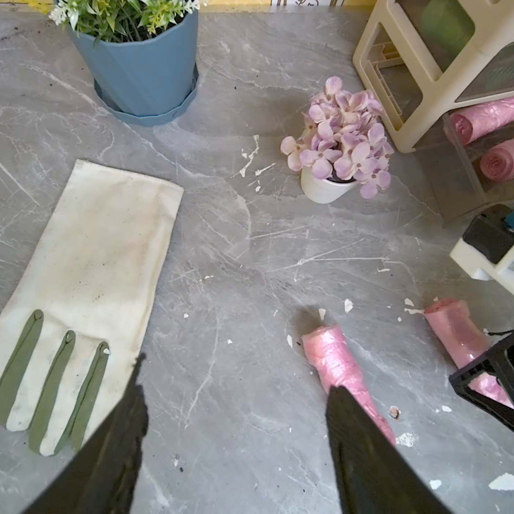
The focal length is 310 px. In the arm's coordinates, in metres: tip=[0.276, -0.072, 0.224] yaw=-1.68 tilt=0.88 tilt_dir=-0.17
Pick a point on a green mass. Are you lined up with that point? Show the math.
Green mass: pixel (448, 19)
Spot straight below the gripper: (219, 381)
Error right in the picture ≈ 0.218 m
Error up in the picture ≈ 0.300 m
Picture right, in the arm's axes = (cos(yaw), sin(yaw)) = (cos(-1.68), sin(-1.68)) = (-0.109, -0.994)
Picture up, in the arm's axes = (-sin(yaw), cos(yaw)) = (0.994, -0.109)
Move = error right × picture right + error up × picture up = 0.218 × (-0.109, -0.994) + 0.300 × (0.994, -0.109) = (0.274, -0.249) m
Goal = tip + move = (0.276, -0.072) + (0.274, -0.249) = (0.550, -0.321) m
Distance to move = √(0.274² + (-0.249)²) = 0.370 m
Lined up (within 0.02 m)? 0.370 ≥ 0.02, so no
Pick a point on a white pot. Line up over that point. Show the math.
White pot: pixel (325, 189)
Spot straight below the gripper: (219, 381)
Error right in the picture ≈ 0.110 m
Error up in the picture ≈ 0.172 m
Picture right, in the arm's axes = (cos(yaw), sin(yaw)) = (cos(-1.68), sin(-1.68)) = (-0.109, -0.994)
Picture up, in the arm's axes = (-sin(yaw), cos(yaw)) = (0.994, -0.109)
Move = error right × picture right + error up × picture up = 0.110 × (-0.109, -0.994) + 0.172 × (0.994, -0.109) = (0.159, -0.128) m
Goal = tip + move = (0.276, -0.072) + (0.159, -0.128) = (0.435, -0.200) m
Distance to move = √(0.159² + (-0.128)²) = 0.204 m
Lined up before the move (within 0.02 m)? 0.204 ≥ 0.02, so no
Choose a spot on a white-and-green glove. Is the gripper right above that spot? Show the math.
White-and-green glove: pixel (82, 284)
Spot straight below the gripper: (219, 381)
Error right in the picture ≈ -0.137 m
Error up in the picture ≈ 0.084 m
Picture right, in the arm's axes = (cos(yaw), sin(yaw)) = (cos(-1.68), sin(-1.68)) = (-0.109, -0.994)
Picture up, in the arm's axes = (-sin(yaw), cos(yaw)) = (0.994, -0.109)
Move = error right × picture right + error up × picture up = -0.137 × (-0.109, -0.994) + 0.084 × (0.994, -0.109) = (0.098, 0.127) m
Goal = tip + move = (0.276, -0.072) + (0.098, 0.127) = (0.374, 0.055) m
Distance to move = √(0.098² + 0.127²) = 0.160 m
Lined up (within 0.02 m)? 0.160 ≥ 0.02, so no
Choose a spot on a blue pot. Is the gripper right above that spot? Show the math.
Blue pot: pixel (146, 53)
Spot straight below the gripper: (219, 381)
Error right in the picture ≈ -0.070 m
Error up in the picture ≈ 0.256 m
Picture right, in the arm's axes = (cos(yaw), sin(yaw)) = (cos(-1.68), sin(-1.68)) = (-0.109, -0.994)
Picture up, in the arm's axes = (-sin(yaw), cos(yaw)) = (0.994, -0.109)
Move = error right × picture right + error up × picture up = -0.070 × (-0.109, -0.994) + 0.256 × (0.994, -0.109) = (0.262, 0.042) m
Goal = tip + move = (0.276, -0.072) + (0.262, 0.042) = (0.538, -0.030) m
Distance to move = √(0.262² + 0.042²) = 0.265 m
Lined up (within 0.02 m)? 0.265 ≥ 0.02, so no
